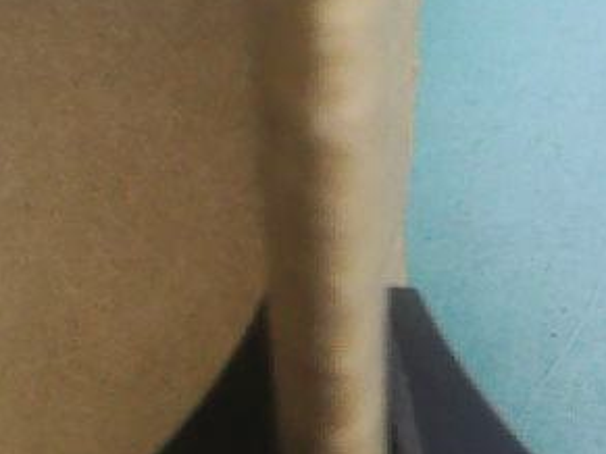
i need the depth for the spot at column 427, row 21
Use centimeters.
42.1 centimeters
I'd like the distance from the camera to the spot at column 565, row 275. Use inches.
15.2 inches
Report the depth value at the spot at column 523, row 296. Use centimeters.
38.7 centimeters
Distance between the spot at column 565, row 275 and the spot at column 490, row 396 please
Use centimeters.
5.2 centimeters
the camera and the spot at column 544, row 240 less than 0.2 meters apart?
No
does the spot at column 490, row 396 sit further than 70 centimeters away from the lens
No
